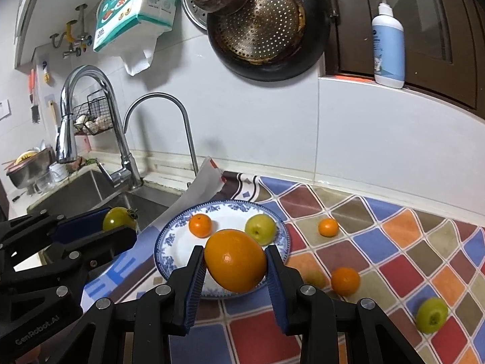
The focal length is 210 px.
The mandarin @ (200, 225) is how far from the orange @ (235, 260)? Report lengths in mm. 242mm
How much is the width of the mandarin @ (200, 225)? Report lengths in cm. 4.1cm
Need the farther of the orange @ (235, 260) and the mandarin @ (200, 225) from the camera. the mandarin
